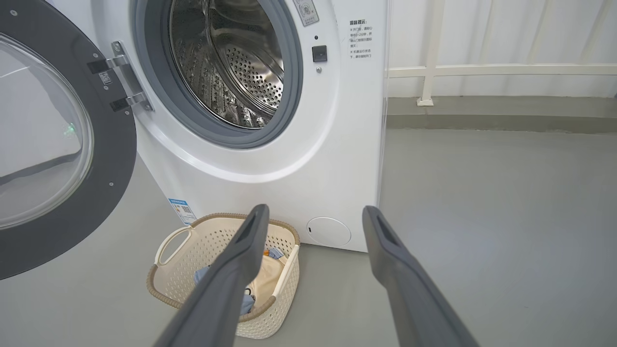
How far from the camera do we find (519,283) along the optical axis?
468mm

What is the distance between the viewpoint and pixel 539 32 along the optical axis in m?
0.832

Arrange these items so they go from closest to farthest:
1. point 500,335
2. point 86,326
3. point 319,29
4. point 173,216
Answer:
1. point 319,29
2. point 500,335
3. point 86,326
4. point 173,216

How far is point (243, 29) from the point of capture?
59.1 centimetres

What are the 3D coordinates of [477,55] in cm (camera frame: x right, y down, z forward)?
(70.5, -48.0, 96.2)

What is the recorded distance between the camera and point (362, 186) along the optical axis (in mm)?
440

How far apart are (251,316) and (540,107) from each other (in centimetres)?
128.6

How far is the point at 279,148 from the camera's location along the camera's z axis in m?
0.470

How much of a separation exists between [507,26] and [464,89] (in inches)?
11.60

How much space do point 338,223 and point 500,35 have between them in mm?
1013

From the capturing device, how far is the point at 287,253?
0.542 metres

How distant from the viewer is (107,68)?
420 mm

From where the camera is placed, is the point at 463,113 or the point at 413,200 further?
the point at 463,113

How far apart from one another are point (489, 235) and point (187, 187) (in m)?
0.755

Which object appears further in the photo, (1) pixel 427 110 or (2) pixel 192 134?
(1) pixel 427 110

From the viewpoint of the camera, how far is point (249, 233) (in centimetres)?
8.1

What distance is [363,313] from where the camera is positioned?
468 millimetres

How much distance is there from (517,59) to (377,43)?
1.019 meters

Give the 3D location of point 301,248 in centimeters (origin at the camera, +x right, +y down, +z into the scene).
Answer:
(-1.1, 19.6, 61.5)

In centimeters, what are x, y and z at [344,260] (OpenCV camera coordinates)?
(9.2, 21.0, 57.1)

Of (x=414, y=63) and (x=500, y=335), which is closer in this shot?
(x=500, y=335)

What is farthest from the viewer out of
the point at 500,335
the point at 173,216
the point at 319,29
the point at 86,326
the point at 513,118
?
the point at 513,118

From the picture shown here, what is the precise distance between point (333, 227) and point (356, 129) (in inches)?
9.56
